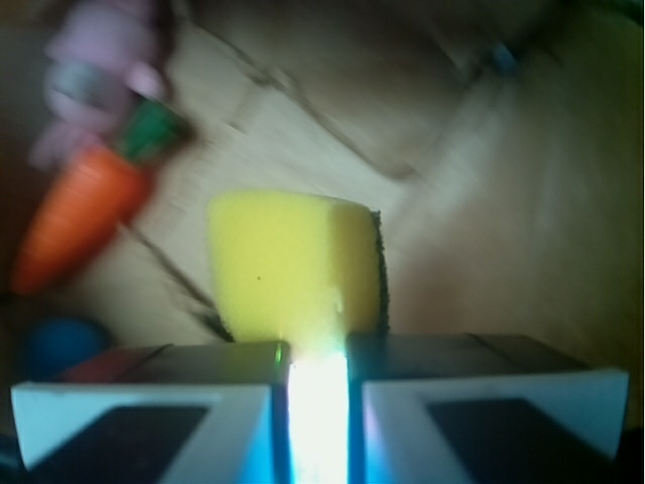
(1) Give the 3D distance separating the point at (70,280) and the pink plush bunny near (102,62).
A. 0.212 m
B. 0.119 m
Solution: B.
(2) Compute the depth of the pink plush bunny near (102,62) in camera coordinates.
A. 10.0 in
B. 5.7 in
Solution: B.
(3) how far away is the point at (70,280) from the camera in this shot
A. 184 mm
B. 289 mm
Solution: A.
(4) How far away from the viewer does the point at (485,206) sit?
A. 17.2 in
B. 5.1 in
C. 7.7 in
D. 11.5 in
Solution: B.
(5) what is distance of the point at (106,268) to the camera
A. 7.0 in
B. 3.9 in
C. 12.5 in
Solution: A.
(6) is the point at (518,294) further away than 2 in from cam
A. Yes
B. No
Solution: A.
